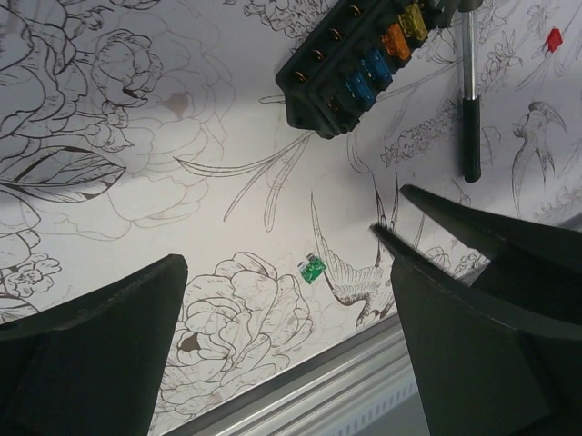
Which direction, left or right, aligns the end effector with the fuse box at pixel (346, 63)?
Right

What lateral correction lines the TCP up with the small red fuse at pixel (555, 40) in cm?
24.5 centimeters to the right

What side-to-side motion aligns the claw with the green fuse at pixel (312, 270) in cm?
2.2 centimeters to the right

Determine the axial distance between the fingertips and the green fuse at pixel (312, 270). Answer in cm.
About 6.2 centimeters

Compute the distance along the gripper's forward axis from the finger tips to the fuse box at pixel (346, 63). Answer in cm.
About 9.6 centimeters

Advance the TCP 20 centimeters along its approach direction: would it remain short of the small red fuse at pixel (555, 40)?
Yes

